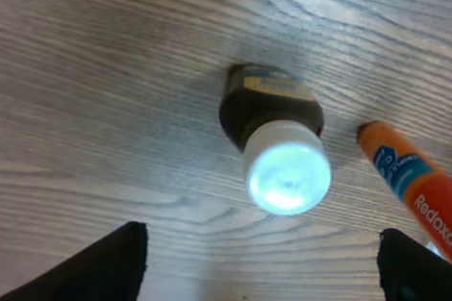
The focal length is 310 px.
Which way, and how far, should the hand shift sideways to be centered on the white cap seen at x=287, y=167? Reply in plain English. The left/right displacement of the white cap seen at x=287, y=167 relative to the tool tip is 0.9 centimetres right.
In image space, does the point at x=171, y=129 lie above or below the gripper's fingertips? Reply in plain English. In the photo, the point at x=171, y=129 is above the gripper's fingertips.
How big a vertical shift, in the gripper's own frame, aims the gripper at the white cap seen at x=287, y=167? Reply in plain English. In the tool frame, the up-or-down offset from the tool line to the white cap seen at x=287, y=167 is 1.6 centimetres up.
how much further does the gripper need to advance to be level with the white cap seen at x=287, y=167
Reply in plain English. The white cap seen at x=287, y=167 lies ahead of the gripper tips, along the gripper axis, by 1.6 centimetres.
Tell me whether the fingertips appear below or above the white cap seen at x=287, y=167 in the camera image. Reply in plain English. In the camera image, the fingertips are below the white cap seen at x=287, y=167.
